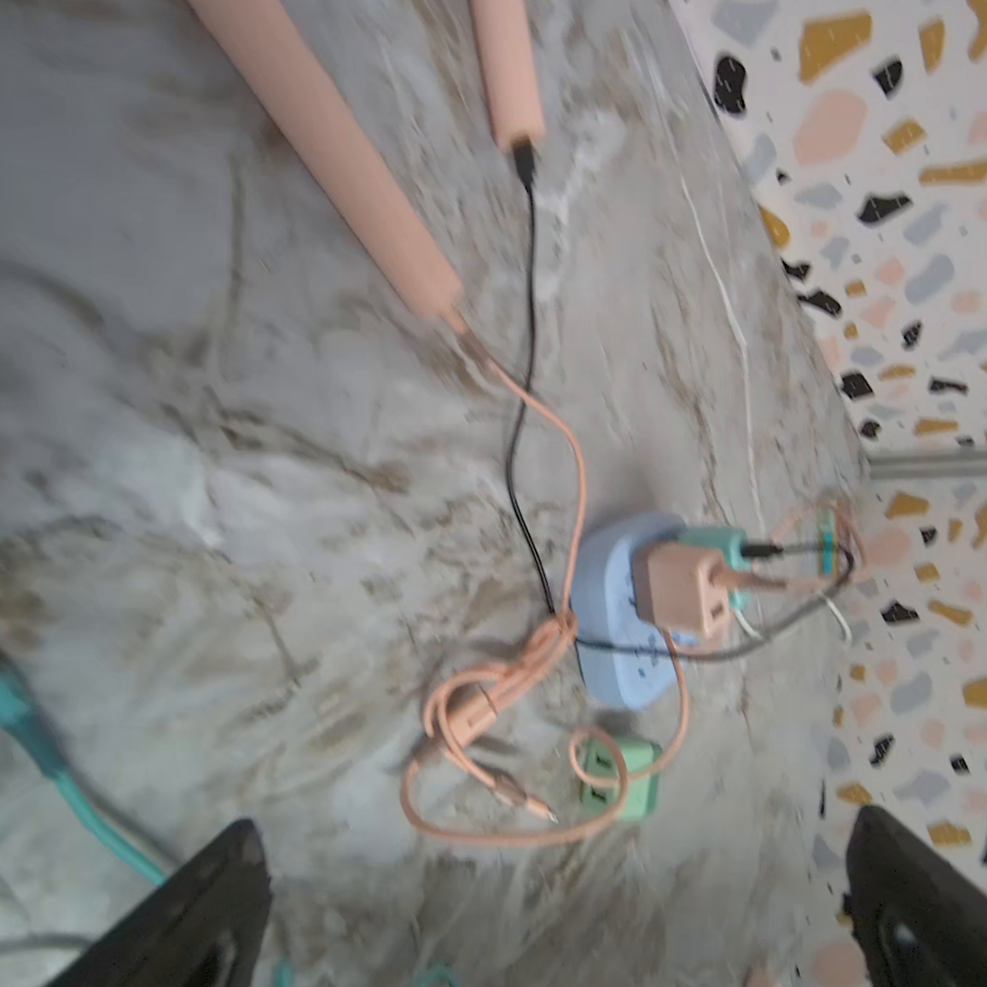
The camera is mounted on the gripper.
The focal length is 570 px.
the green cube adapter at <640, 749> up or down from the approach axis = down
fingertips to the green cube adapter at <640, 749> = 26.5cm
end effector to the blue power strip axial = 19.1cm
